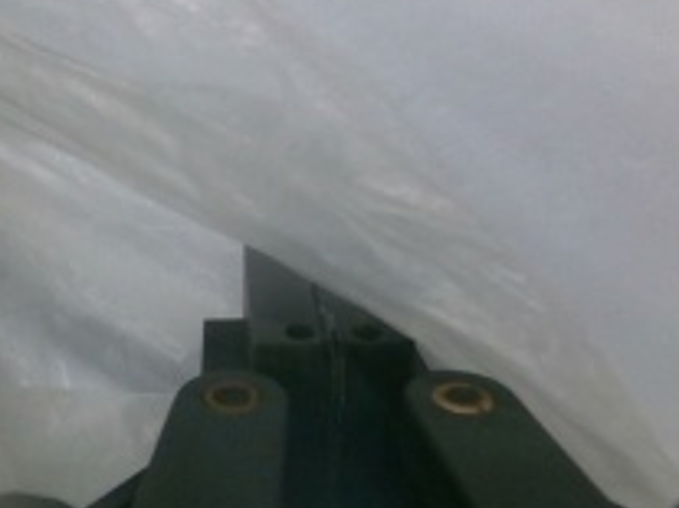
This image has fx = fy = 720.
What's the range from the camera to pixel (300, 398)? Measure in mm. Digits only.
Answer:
79
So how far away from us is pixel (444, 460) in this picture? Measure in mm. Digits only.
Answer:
64
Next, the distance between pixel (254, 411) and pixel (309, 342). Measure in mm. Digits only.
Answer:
14
